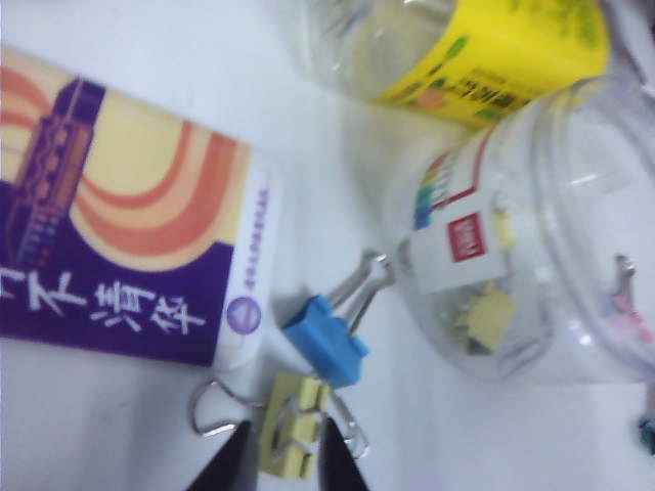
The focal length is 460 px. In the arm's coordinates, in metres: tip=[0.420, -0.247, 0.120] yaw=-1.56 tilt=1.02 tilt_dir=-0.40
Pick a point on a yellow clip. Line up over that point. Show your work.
Yellow clip: at (291, 427)
Spot straight below the gripper: (224, 433)
Error right in the image ~ 0.012 m
Error up in the image ~ 0.002 m
Image right, in the arm's axes = (cos(yaw), sin(yaw)) = (cos(-1.56), sin(-1.56)) = (0.011, -1.000)
Image up, in the arm's axes = (-sin(yaw), cos(yaw)) = (1.000, 0.011)
Move = error right * image right + error up * image up = 0.012 * (0.011, -1.000) + 0.002 * (1.000, 0.011) = (0.002, -0.012) m
Target = tip + move = (0.420, -0.247) + (0.002, -0.012) = (0.422, -0.259) m
Distance to move = sqrt(0.002**2 + (-0.012)**2) = 0.012 m
Lined up before moving (within 0.02 m)? 0.012 < 0.02, so yes
